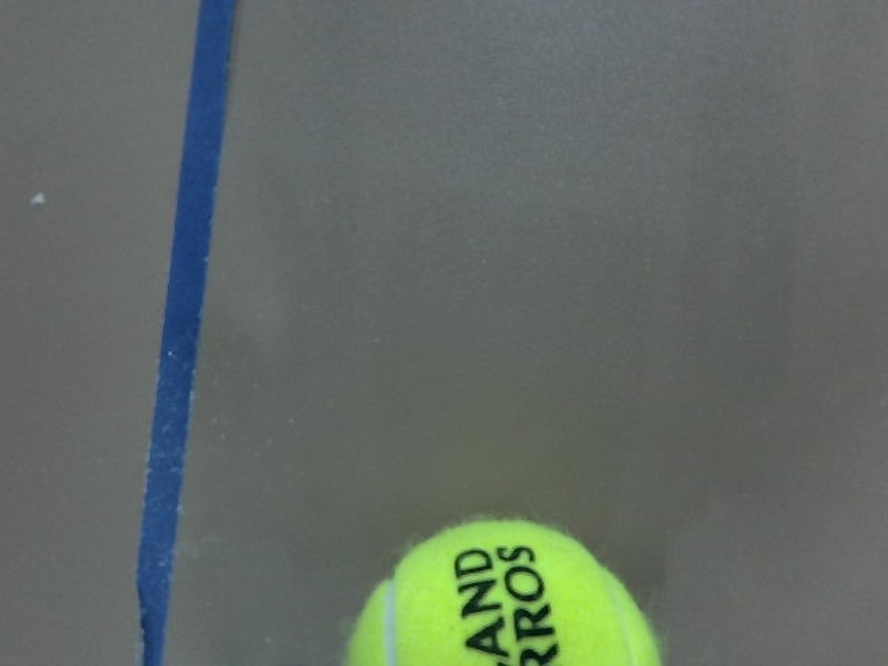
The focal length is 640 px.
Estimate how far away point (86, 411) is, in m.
0.17
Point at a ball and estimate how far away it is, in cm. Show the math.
Pixel: (491, 593)
Edge pixels: (372, 593), (627, 593)
Size in pixels = 627 - 372 = 255 px
Physical size: about 5.4 cm
Depth = focal length * physical size / size in pixels = 640 * 5.4 / 255 = 13.6 cm
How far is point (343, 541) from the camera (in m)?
0.18
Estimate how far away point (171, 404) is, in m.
0.17
